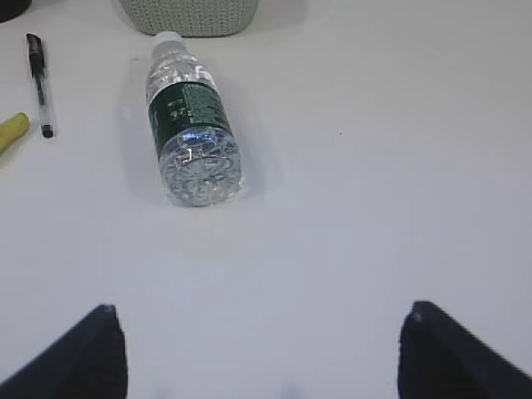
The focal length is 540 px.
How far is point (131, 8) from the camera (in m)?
0.534
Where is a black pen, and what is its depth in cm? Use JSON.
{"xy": [35, 51], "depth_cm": 53.0}
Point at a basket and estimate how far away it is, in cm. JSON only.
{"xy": [195, 3], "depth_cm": 51.4}
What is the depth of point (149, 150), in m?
0.454
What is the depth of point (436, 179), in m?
0.430
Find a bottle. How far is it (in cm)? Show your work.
Position in the image: (198, 150)
Edge pixels: (151, 125), (223, 110)
Apparent size = √((223 - 151)² + (125 - 110)²) = 74 px
True size ≈ 5.6 cm
Distance from the camera = focal length · true size / apparent size = 540 · 5.6 / 74 = 40.9 cm
